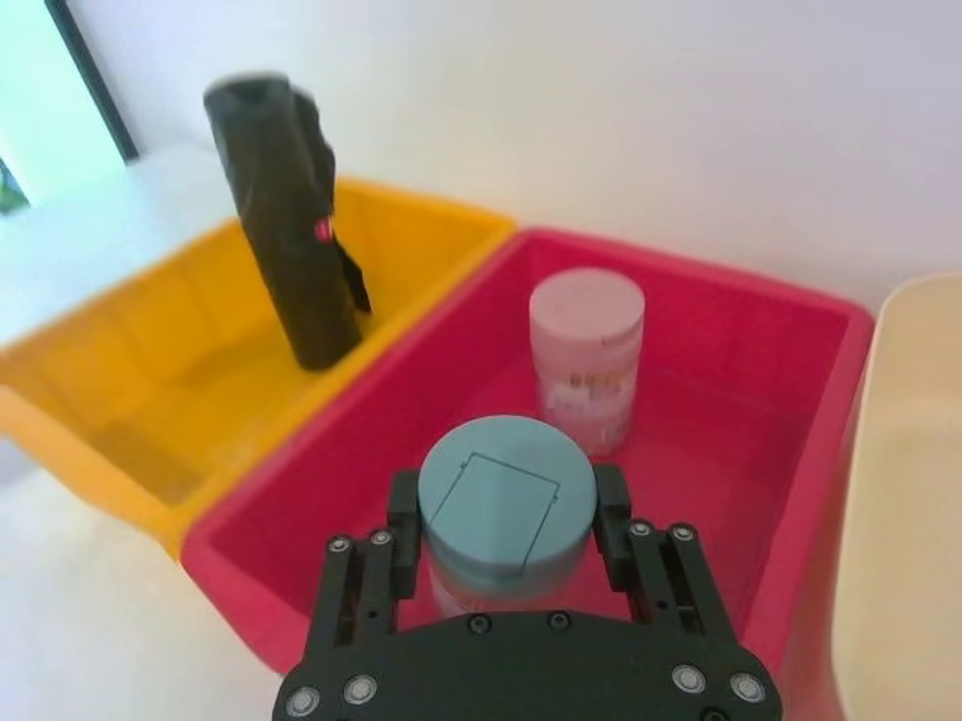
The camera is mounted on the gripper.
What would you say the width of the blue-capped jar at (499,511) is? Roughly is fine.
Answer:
about 47 millimetres
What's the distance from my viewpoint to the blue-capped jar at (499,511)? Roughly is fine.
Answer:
about 153 millimetres
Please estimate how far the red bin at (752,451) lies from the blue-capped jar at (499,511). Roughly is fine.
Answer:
about 186 millimetres
